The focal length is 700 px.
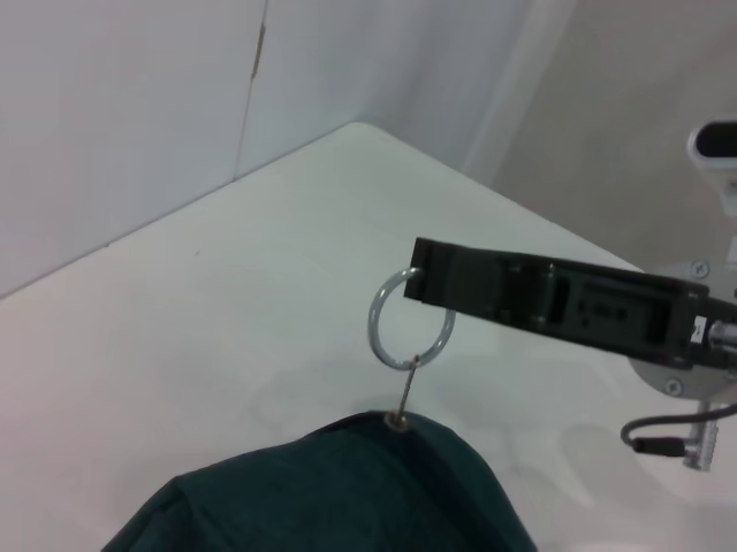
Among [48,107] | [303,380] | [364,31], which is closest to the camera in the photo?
[48,107]

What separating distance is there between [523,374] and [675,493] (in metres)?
0.134

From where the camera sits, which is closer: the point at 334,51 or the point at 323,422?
the point at 323,422

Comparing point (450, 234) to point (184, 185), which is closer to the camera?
point (184, 185)

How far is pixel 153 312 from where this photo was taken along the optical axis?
1.613 feet

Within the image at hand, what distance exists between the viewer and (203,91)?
51.4 cm

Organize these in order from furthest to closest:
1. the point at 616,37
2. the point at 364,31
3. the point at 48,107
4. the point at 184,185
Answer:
1. the point at 616,37
2. the point at 364,31
3. the point at 184,185
4. the point at 48,107

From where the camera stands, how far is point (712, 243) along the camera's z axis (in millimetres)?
1370

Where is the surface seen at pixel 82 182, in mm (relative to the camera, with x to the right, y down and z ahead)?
(-182, -64, 462)

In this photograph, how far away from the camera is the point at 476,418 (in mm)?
508

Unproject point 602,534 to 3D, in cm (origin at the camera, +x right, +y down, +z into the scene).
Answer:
(15.7, 16.7, 46.2)

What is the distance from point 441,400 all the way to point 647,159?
1031 mm

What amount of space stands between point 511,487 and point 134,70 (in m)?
0.362

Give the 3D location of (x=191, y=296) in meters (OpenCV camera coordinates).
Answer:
(-0.124, 0.012, 0.514)

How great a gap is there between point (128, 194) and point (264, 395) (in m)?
0.179

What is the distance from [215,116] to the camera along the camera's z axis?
0.547 m

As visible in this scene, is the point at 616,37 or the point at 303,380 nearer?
the point at 303,380

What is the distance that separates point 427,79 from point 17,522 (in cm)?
70.2

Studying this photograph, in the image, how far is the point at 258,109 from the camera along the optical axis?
595mm

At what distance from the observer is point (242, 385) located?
46.8 centimetres

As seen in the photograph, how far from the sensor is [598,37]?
1298 mm

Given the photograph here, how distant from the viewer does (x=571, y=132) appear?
55.41 inches

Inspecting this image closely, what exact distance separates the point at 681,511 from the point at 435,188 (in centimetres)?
38.0
